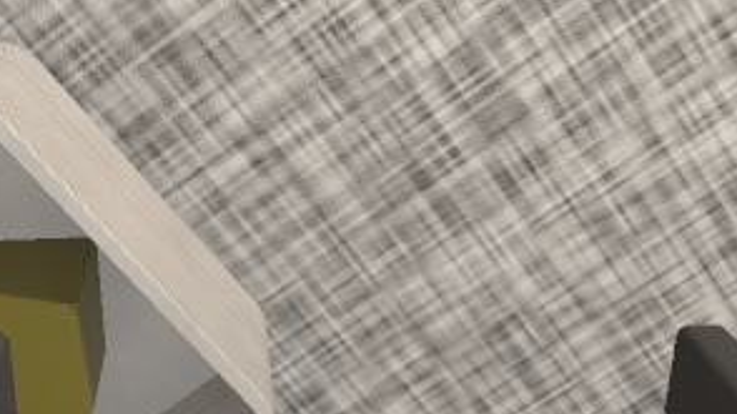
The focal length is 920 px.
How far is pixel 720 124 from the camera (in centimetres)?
39.6

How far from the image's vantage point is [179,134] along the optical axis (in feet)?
1.186

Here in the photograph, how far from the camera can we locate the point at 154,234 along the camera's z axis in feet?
1.109

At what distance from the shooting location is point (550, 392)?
0.439 metres

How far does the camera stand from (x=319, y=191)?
381 millimetres

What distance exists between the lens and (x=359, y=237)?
15.45 inches

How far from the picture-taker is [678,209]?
41.0cm
